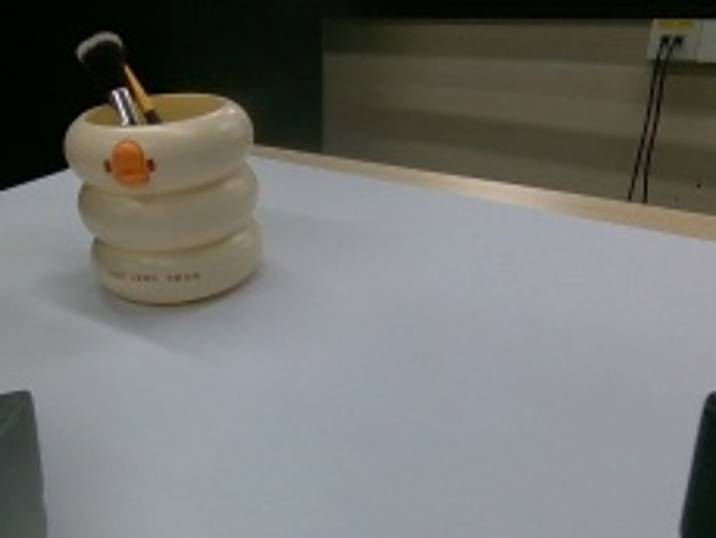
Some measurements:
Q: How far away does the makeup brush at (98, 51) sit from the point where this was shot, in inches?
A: The makeup brush at (98, 51) is at a depth of 14.3 in.
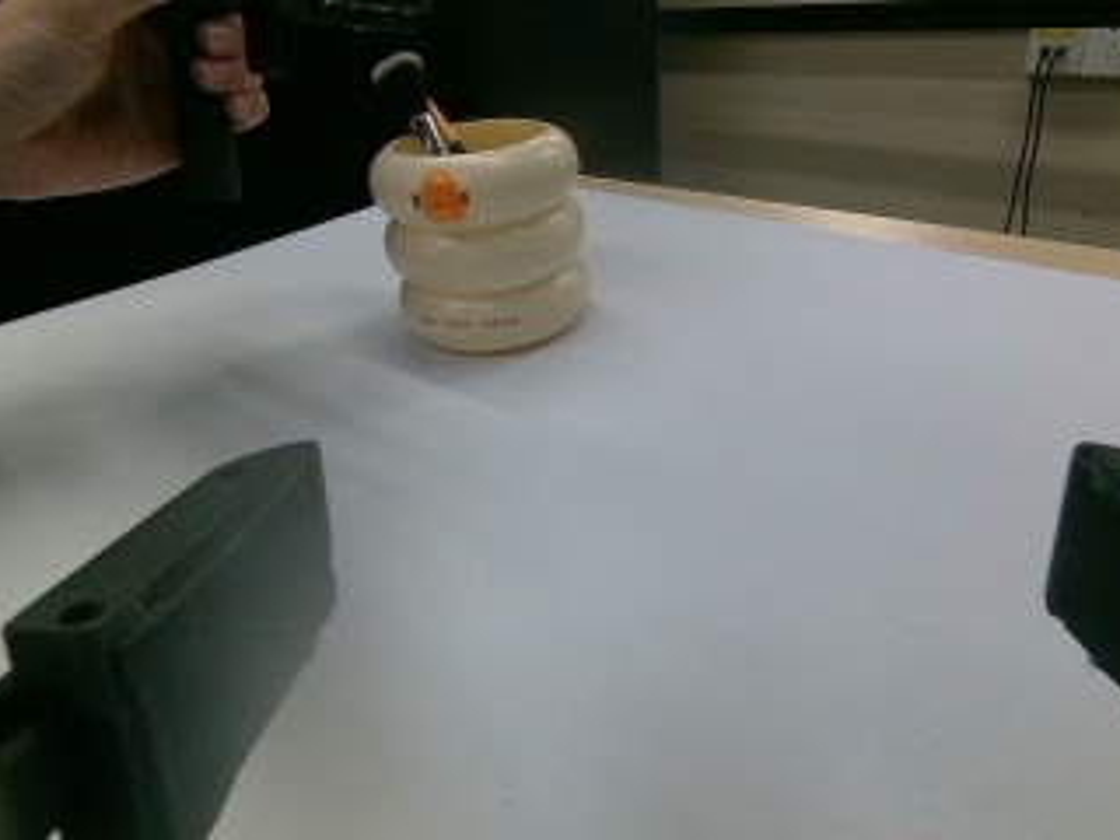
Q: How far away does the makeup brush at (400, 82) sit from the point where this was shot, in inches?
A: The makeup brush at (400, 82) is at a depth of 14.6 in.
